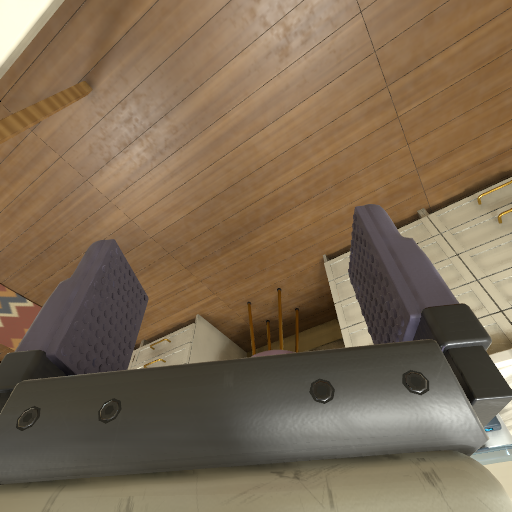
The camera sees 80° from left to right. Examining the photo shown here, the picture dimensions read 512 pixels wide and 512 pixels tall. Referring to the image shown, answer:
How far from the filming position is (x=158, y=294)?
178.8 centimetres

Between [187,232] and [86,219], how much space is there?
0.48 metres

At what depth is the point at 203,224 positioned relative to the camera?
1.47m

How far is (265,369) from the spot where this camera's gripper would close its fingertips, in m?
0.07

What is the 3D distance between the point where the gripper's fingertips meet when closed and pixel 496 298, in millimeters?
1134

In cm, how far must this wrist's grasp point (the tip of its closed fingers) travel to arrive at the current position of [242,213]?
131.0

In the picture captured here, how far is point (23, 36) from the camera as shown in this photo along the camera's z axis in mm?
307

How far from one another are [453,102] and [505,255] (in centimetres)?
58.2

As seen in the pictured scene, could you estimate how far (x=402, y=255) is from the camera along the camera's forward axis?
0.09m

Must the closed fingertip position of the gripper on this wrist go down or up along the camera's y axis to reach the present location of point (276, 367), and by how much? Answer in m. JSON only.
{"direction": "down", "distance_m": 0.023}

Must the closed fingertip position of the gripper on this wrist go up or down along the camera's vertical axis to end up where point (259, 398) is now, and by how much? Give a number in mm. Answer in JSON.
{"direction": "down", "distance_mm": 27}

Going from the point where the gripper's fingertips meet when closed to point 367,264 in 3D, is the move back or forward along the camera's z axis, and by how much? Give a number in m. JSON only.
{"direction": "back", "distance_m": 0.024}

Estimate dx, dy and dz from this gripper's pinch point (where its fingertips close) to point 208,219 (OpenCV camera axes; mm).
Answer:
(-220, -175, 1315)

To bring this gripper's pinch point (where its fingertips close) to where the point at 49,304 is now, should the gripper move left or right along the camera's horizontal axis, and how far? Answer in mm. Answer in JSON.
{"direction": "left", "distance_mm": 59}

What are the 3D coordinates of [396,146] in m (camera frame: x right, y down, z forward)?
(0.565, -0.440, 1.218)

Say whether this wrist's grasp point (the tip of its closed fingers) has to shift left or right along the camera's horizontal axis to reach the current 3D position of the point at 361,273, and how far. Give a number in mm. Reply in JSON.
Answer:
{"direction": "right", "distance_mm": 48}

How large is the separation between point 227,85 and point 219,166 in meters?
0.31

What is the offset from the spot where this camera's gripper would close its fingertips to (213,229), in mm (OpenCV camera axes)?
(-201, -130, 1353)

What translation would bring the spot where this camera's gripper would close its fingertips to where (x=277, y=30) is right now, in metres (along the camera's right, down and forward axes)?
(0.077, -0.728, 0.846)

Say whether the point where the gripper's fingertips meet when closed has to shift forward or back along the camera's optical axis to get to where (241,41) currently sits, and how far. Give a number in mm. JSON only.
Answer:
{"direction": "forward", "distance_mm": 865}
